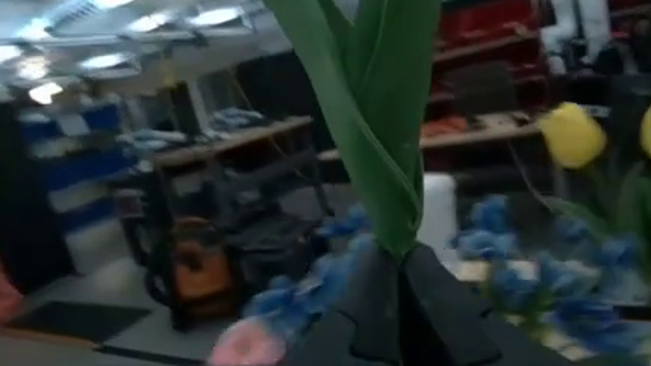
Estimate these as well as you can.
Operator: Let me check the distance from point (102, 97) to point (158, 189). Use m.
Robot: 1.980 m
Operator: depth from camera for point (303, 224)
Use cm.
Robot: 266.6 cm
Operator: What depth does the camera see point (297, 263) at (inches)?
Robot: 97.3 in
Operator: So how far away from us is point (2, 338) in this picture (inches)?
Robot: 141.7 in
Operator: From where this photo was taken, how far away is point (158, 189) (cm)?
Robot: 384.6 cm
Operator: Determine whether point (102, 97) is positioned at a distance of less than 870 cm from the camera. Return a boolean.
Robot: True
